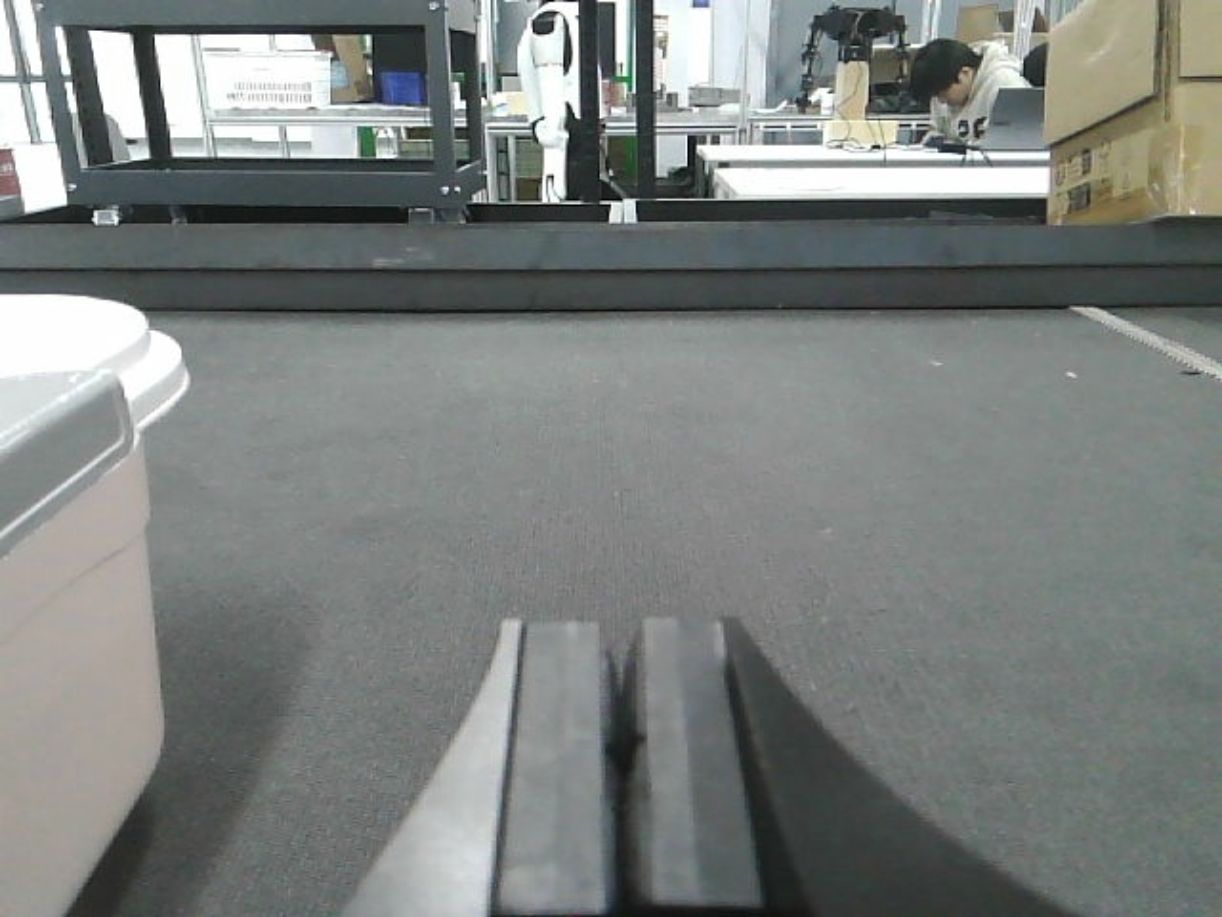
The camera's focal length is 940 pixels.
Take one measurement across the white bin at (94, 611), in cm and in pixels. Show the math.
True size ≈ 16.9 cm
Opposite edges: (94, 300), (94, 864)
Size in pixels = 864 − 300 = 564 px
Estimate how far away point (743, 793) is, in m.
0.083
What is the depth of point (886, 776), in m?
0.324
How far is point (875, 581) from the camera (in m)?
0.447
